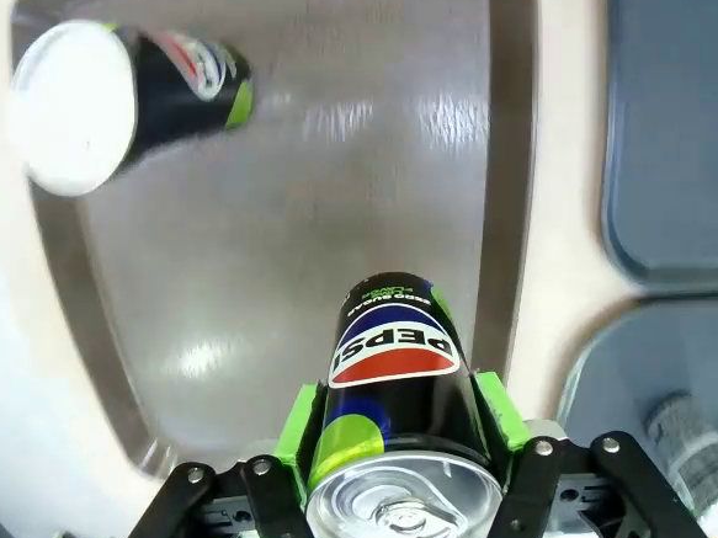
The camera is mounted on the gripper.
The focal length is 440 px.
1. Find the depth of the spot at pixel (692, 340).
10.5 inches
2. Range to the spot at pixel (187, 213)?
9.7 inches
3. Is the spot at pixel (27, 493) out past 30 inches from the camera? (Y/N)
N
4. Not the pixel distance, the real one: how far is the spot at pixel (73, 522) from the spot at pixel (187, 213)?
20.9 inches
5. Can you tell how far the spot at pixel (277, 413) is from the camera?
12.2 inches
